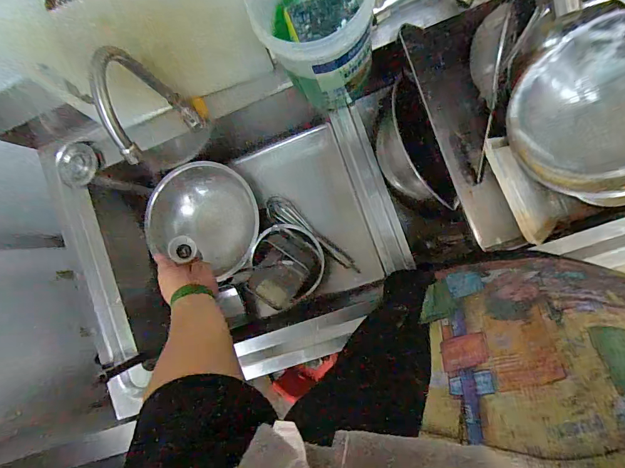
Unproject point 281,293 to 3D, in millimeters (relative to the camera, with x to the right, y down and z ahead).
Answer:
(-69, 132, 833)

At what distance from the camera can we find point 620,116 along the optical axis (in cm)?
51.4

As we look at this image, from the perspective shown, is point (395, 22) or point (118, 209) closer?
point (395, 22)

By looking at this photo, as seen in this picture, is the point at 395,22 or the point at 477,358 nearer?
the point at 477,358

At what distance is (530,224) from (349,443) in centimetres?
54.1

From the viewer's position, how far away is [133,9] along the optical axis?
55.9cm

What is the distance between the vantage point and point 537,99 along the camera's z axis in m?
0.54

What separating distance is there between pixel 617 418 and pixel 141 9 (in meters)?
0.71

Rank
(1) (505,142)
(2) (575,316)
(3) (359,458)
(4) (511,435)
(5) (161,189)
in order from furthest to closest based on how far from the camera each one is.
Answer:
(5) (161,189) > (1) (505,142) > (2) (575,316) > (4) (511,435) > (3) (359,458)

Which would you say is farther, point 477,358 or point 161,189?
point 161,189

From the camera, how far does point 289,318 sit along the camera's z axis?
32.64 inches

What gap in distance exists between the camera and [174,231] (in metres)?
0.91

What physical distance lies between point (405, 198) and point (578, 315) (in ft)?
1.36

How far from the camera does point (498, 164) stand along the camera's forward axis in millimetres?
599

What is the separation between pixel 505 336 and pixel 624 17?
1.574ft

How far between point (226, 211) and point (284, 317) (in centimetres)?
31.3

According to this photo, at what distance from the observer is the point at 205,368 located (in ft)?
1.48

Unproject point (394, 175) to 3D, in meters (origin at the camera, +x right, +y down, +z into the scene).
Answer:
(0.141, -0.101, 0.640)

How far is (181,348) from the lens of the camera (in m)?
0.46

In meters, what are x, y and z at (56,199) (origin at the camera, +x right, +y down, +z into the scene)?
(-0.505, -0.067, 0.737)

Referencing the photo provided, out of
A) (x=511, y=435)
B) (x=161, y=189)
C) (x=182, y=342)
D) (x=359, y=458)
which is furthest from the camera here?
(x=161, y=189)

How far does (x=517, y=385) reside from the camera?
0.762 ft

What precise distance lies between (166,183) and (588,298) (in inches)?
32.85
